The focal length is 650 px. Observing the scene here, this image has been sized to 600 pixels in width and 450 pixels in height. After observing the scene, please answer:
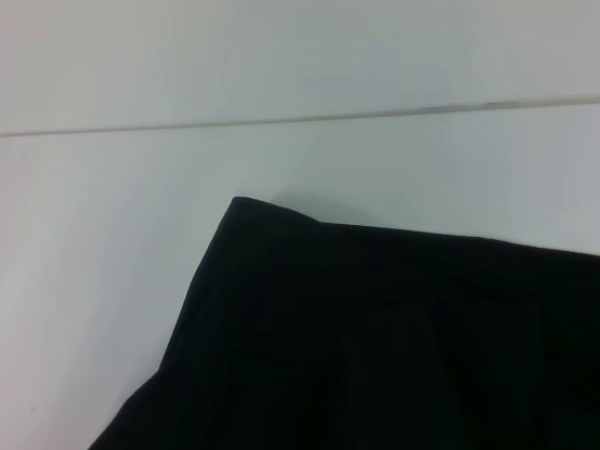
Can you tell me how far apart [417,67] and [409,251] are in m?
0.110

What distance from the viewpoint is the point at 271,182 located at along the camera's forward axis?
35.1 centimetres

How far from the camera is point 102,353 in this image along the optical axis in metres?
0.344

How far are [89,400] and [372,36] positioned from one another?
24.8 centimetres

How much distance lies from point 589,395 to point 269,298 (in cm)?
12.7

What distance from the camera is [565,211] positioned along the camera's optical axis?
274 millimetres

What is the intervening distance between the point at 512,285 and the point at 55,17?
434mm

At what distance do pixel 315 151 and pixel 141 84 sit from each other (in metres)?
0.158

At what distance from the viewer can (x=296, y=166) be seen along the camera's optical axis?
0.349 meters

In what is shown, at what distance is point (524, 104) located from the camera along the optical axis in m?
0.308

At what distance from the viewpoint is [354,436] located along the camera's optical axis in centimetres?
22.6

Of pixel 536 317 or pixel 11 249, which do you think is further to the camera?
pixel 11 249

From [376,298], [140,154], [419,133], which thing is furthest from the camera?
[140,154]

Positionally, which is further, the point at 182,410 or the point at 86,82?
the point at 86,82

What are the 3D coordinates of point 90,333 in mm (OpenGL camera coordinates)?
(-112, -59, -354)

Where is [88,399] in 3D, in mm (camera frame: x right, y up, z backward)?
(-107, -88, -333)

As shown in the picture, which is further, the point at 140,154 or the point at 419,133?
the point at 140,154

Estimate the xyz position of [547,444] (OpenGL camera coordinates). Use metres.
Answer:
(0.086, -0.076, -0.229)

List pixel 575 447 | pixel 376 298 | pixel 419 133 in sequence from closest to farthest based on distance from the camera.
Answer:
pixel 575 447 < pixel 376 298 < pixel 419 133

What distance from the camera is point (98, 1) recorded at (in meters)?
0.518

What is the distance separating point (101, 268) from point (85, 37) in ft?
0.707

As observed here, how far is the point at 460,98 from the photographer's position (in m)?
0.325

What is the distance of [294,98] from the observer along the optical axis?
14.76 inches
